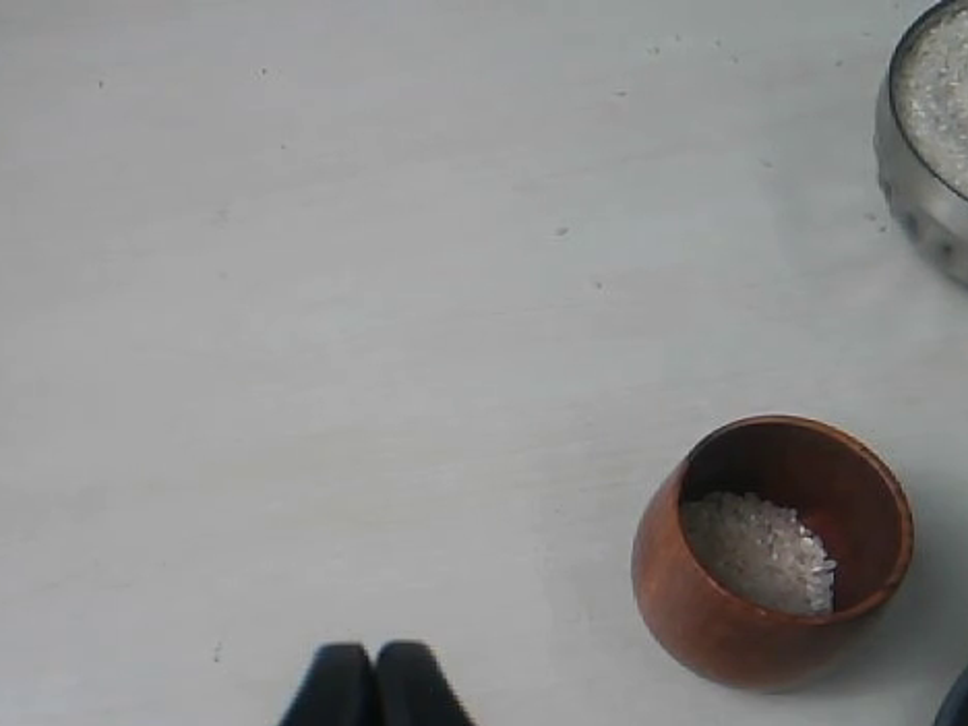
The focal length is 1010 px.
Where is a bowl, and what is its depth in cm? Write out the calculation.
Location: (807, 466)
Opposite edges: (671, 652), (863, 446)
Size in pixels = sqrt((863 - 671)^2 + (652 - 446)^2) = 282 px
True size ≈ 8.6 cm
Distance from the camera = focal length * true size / size in pixels = 1010 * 8.6 / 282 = 30.8 cm
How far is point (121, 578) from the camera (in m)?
0.39
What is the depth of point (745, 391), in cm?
40.6
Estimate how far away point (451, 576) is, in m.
0.38
